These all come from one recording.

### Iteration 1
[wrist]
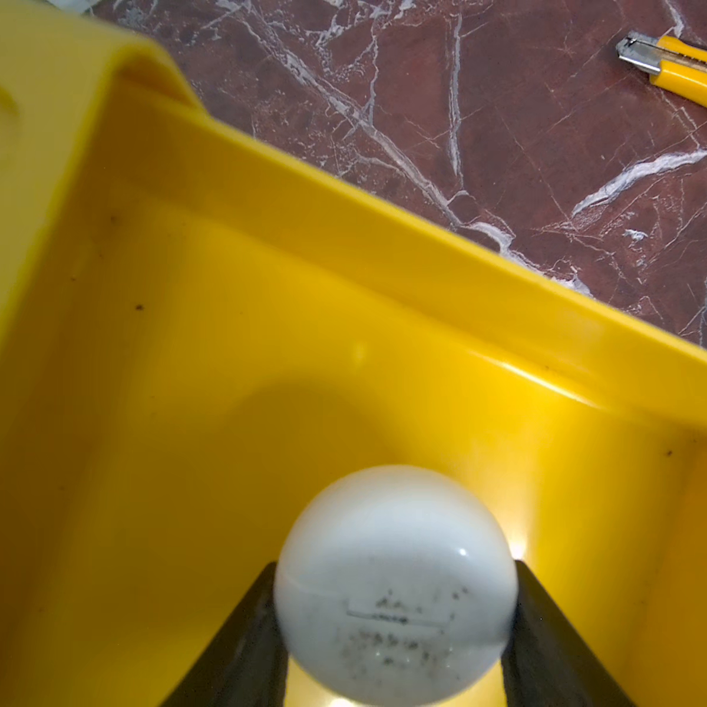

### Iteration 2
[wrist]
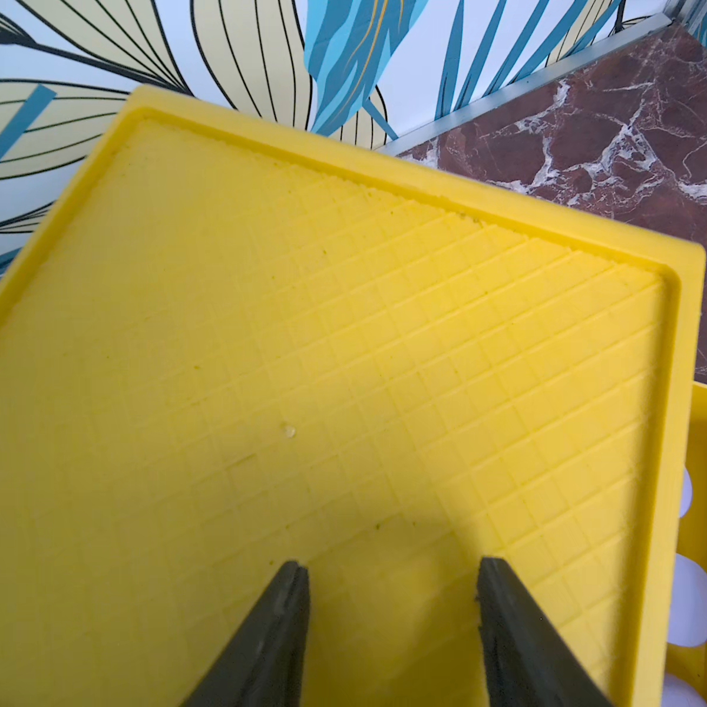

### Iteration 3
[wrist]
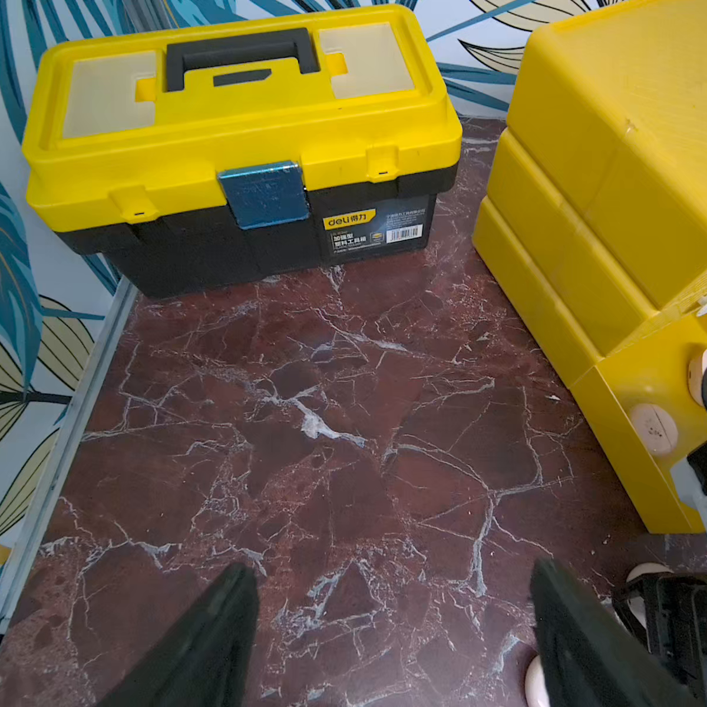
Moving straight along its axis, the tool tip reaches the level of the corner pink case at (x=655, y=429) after 9.5 in.
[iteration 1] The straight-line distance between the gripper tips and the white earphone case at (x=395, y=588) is 1.0 in.
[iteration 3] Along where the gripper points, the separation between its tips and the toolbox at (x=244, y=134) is 11.1 in.
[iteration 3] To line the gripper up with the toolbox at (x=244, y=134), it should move 4.5 in to the left and 3.5 in up.
